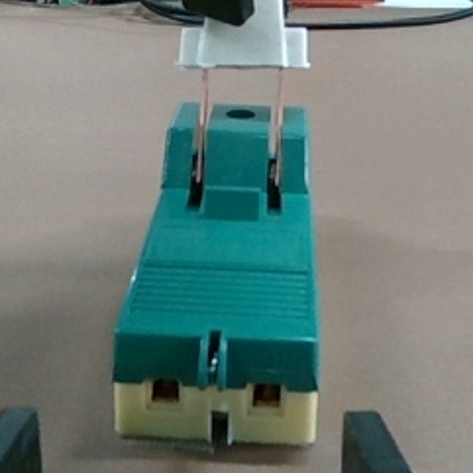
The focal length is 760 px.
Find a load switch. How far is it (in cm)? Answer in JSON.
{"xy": [218, 301], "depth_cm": 16.8}
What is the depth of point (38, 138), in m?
0.355
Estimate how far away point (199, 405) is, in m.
0.161
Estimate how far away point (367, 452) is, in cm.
13.6
